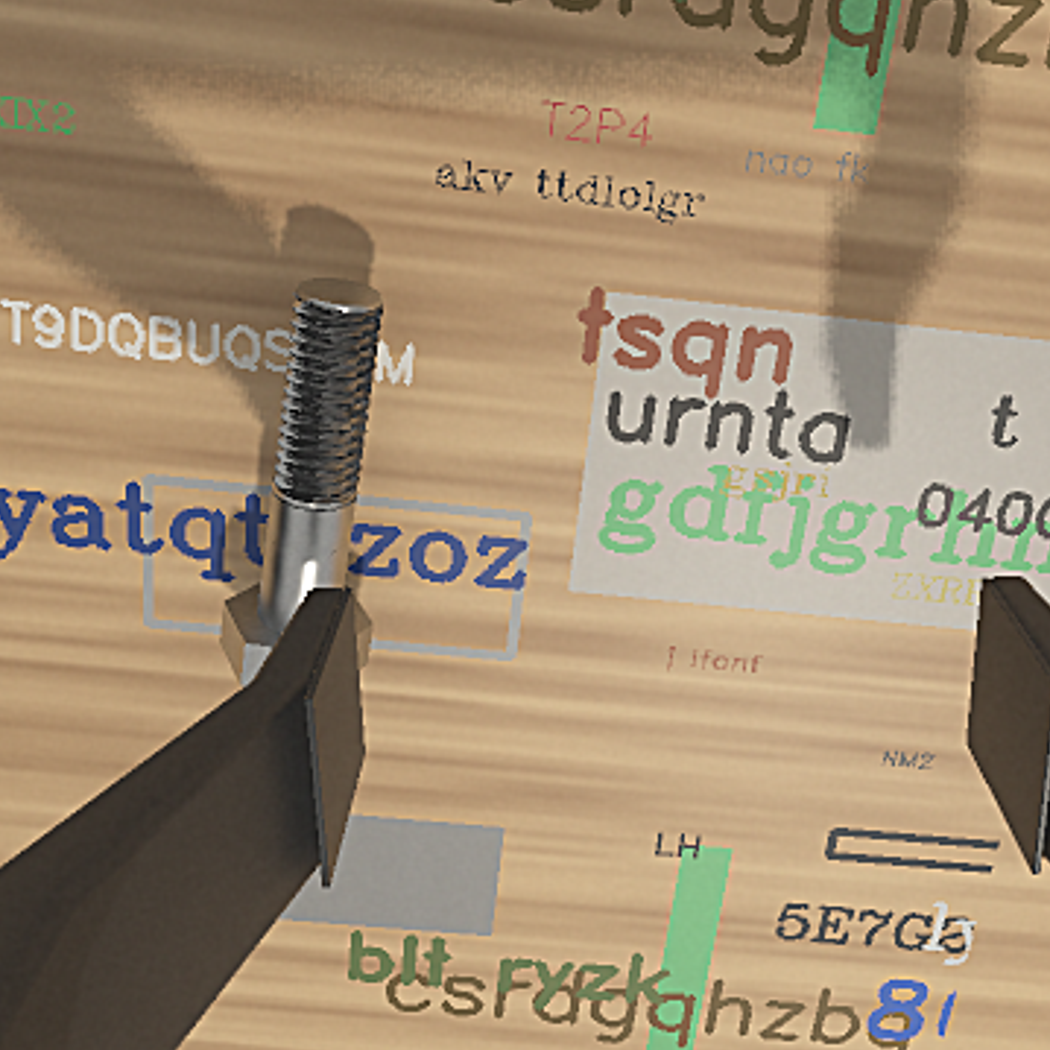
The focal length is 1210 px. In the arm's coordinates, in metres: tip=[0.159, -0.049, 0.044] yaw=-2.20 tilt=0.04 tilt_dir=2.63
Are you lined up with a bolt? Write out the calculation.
Bolt: at (311, 469)
Spot straight below the gripper: (647, 522)
Gap right in the picture: about -0.046 m
Gap up in the picture: about 0.017 m
Picture right, in the arm's axes = (cos(yaw), sin(yaw)) = (cos(-2.20), sin(-2.20)) = (-0.589, -0.808)
Picture up, in the arm's axes = (-sin(yaw), cos(yaw)) = (0.808, -0.589)
Move = gap right * picture right + gap up * picture up = -0.046 * (-0.589, -0.808) + 0.017 * (0.808, -0.589) = (0.041, 0.027) m
Target = tip + move = (0.159, -0.049) + (0.041, 0.027) = (0.200, -0.022) m
Length of the move = sqrt(0.041^2 + 0.027^2) = 0.049 m
Lined up (within 0.02 m)? 0.049 >= 0.02, so no
